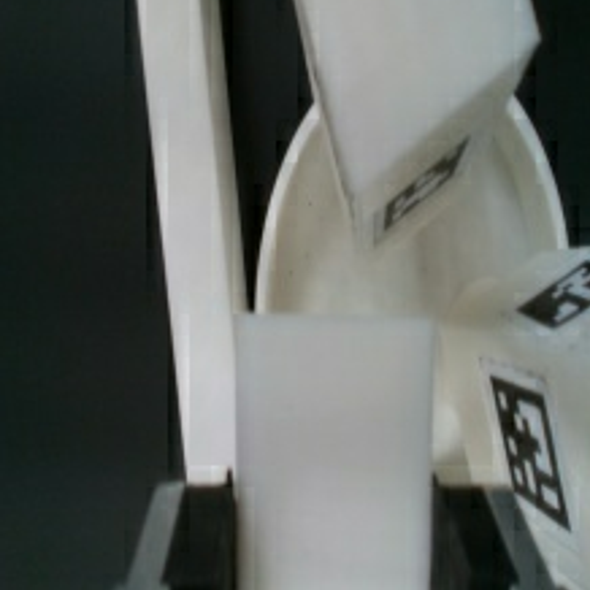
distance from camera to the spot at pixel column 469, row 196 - 0.159 m
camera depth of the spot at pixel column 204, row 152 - 0.143 m
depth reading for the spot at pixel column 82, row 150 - 0.174 m
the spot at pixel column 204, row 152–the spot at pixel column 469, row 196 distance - 0.097 m
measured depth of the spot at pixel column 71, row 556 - 0.187 m
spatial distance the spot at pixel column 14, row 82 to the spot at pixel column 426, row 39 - 0.169 m
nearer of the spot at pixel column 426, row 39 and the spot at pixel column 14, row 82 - the spot at pixel column 426, row 39
